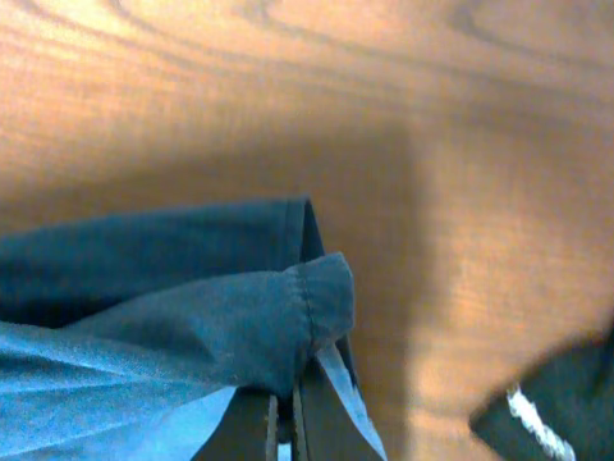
The actual distance between the point at (403, 336) and the point at (431, 309) is close to 23 mm.
The camera sees the point at (238, 170) at a depth of 271 mm.
The camera is separated from the point at (445, 200) by 258 mm.
The point at (540, 50) sits 258 mm from the camera.
The point at (403, 336) sits 256 mm from the camera.
From where the picture was taken, the point at (282, 206) is about 260 mm away.
